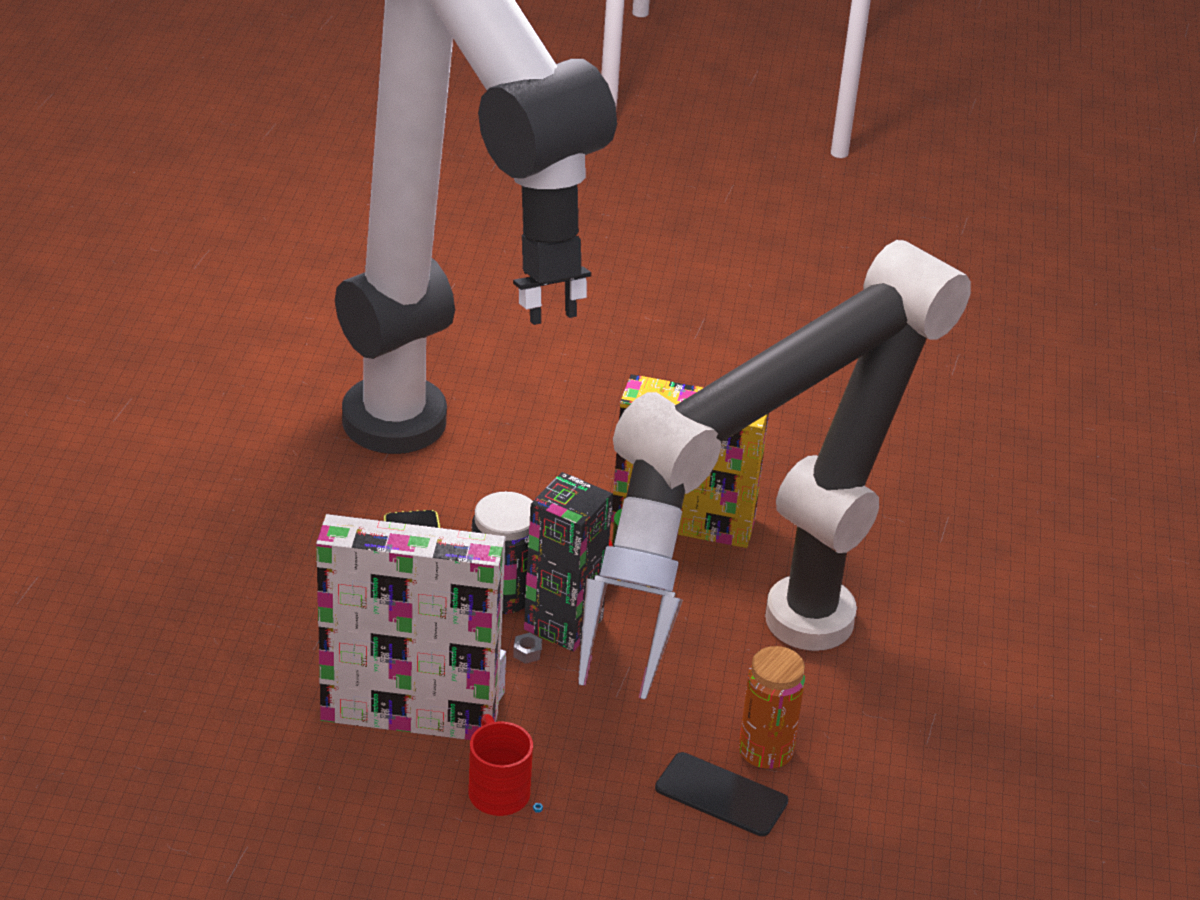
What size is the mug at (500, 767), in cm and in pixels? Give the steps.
Real span ≈ 10.3 cm
Endpoints: (498, 815), (502, 722)
Span in the image = √((502 - 498)² + (815 - 722)²) = 93 px
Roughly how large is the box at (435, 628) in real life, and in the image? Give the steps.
Real span ≈ 20.7 cm
Endpoints: (318, 623), (500, 631)
Span in the image = √((500 - 318)² + (631 - 623)²) = 182 px
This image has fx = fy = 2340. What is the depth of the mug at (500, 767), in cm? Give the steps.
Depth = focal length · real span / span in the image = 2340 · 10.3 / 93 = 259.2 cm
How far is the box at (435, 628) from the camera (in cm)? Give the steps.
Depth = focal length · real span / span in the image = 2340 · 20.7 / 182 = 266.1 cm
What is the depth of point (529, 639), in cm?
282.2
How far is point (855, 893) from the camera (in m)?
2.558
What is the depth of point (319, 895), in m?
2.513
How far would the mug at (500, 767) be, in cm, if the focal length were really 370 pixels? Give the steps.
Depth = focal length · real span / span in the image = 370 · 10.3 / 93 = 41.0 cm
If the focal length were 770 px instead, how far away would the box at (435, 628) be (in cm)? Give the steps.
Depth = focal length · real span / span in the image = 770 · 20.7 / 182 = 87.6 cm
